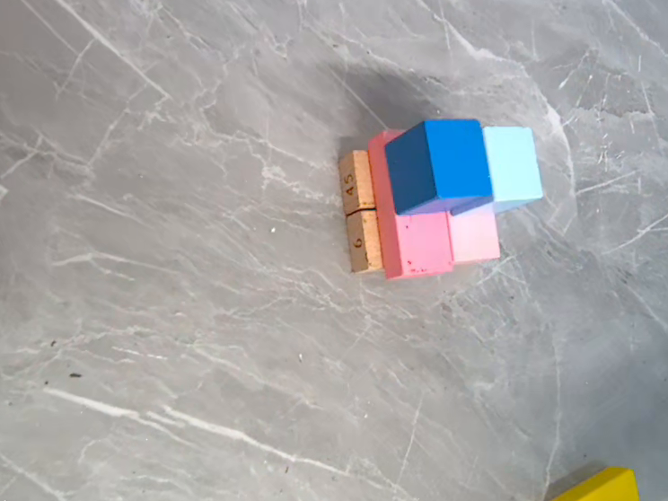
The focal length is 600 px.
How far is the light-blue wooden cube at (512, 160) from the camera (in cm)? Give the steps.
True size ≈ 3.2 cm
Endpoints: (506, 126), (520, 205)
Size in pixels = √((520 − 506)² + (205 − 126)²) = 80 px
Distance from the camera = focal length × true size / size in pixels = 600 × 3.2 / 80 = 24.0 cm
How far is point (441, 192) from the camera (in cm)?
23.5
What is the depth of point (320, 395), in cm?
26.4
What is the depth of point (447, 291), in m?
0.31
